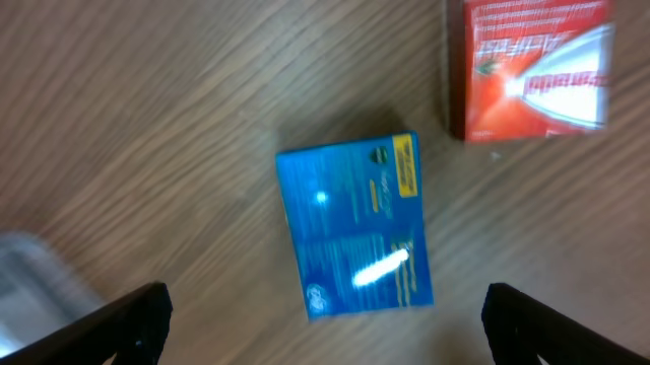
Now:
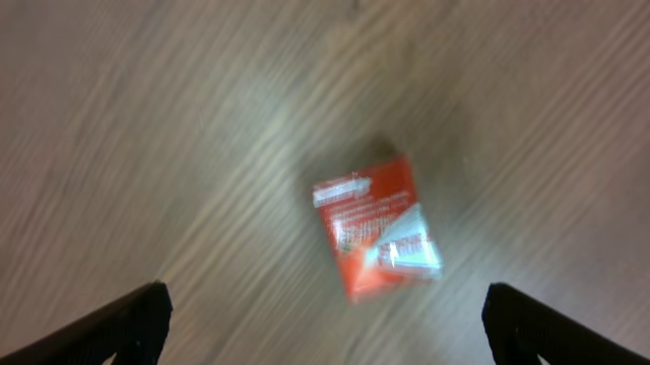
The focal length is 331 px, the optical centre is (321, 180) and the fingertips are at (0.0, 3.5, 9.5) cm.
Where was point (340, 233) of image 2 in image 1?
[484, 45]
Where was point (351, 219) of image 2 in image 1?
[508, 27]
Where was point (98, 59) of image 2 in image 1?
out of view
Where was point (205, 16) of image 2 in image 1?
out of view
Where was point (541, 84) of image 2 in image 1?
out of view
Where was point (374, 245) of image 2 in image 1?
[522, 75]
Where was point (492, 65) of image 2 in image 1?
out of view
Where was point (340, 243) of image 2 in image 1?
[478, 61]
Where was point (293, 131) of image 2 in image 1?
out of view
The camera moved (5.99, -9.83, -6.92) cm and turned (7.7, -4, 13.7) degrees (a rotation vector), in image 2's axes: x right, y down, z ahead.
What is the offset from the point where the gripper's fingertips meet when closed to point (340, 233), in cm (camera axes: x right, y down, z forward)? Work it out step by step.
In image 1: (484, 45)
Lens distortion: small
With the camera's turn undone = (484, 45) rotated by (-7.7, 4, -13.7) degrees = (473, 54)
Shift in y = 54 − 233 = -179 px
Pixels from centre = 54 − 180 = -126 px
Depth = (focal length × move down − pixels from centre × move ahead) / shift = (331 × (-9.83) − (-126) × (-6.92)) / (-179) = (-3253.73 − 871.92) / (-179) = -4125.65 / (-179) = 23.0 cm
Right of the camera = (x − centre x) × depth / focal length = (340 − 321) × 23.0 / 331 = 1.3 cm
Down from the camera = (y − centre y) × depth / focal length = (233 − 180) × 23.0 / 331 = 3.7 cm
Offset = (right, down, depth) − fingertips = (1.3, 3.7, 23.0) − (0.0, 3.5, 9.5) = (1.3, 0.2, 13.5) cm
Would closing now pinch that exact spot? no
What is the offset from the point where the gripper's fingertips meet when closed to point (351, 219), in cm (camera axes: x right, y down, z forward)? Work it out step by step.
In image 1: (508, 27)
Lens distortion: small
With the camera's turn undone = (508, 27) rotated by (-7.7, 4, -13.7) degrees = (491, 32)
Shift in y = 32 − 219 = -187 px
Pixels from centre = 32 − 180 = -148 px
Depth = (focal length × move down − pixels from centre × move ahead) / shift = (331 × (-9.83) − (-148) × (-6.92)) / (-187) = (-3253.73 − 1024.16) / (-187) = -4277.89 / (-187) = 22.9 cm
Right of the camera = (x − centre x) × depth / focal length = (351 − 321) × 22.9 / 331 = 2.1 cm
Down from the camera = (y − centre y) × depth / focal length = (219 − 180) × 22.9 / 331 = 2.7 cm
Offset = (right, down, depth) − fingertips = (2.1, 2.7, 22.9) − (0.0, 3.5, 9.5) = (2.1, -0.8, 13.4) cm
Would closing now pinch that exact spot? no
